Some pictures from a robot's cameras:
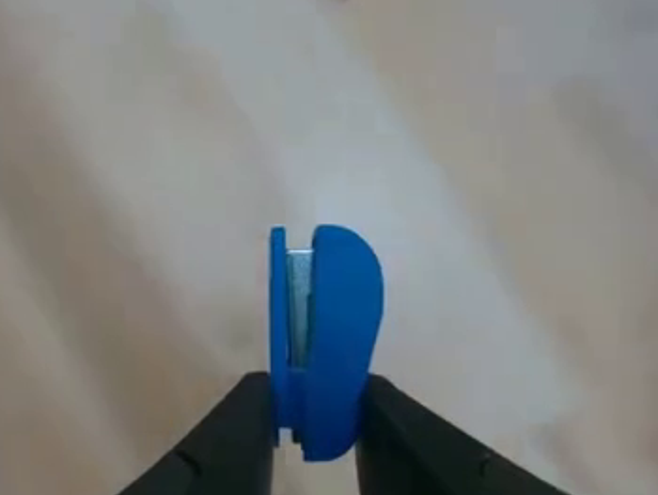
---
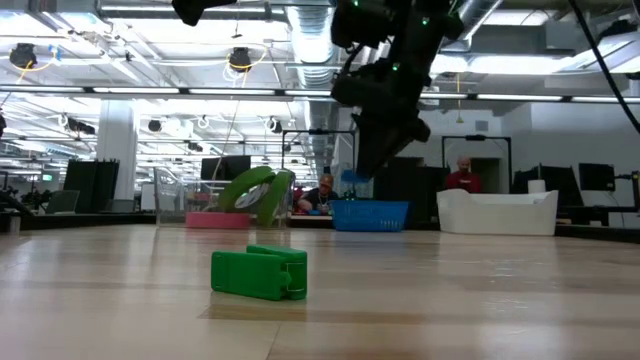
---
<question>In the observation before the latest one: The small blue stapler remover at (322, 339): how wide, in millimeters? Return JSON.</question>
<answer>{"value_mm": 17}</answer>
